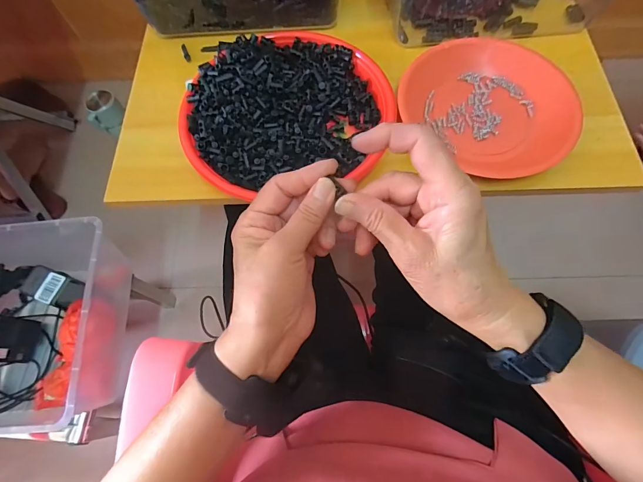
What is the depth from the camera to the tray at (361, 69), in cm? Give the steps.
Edges: (177, 117), (397, 116)
Actual size parallel to the image plane ≈ 25.6 cm
Size in pixels = √((397 - 177)² + (117 - 116)²) = 220 px
Focal length ≈ 360 px
Depth = focal length × actual size / size in pixels = 360 × 25.6 / 220 = 41.9 cm
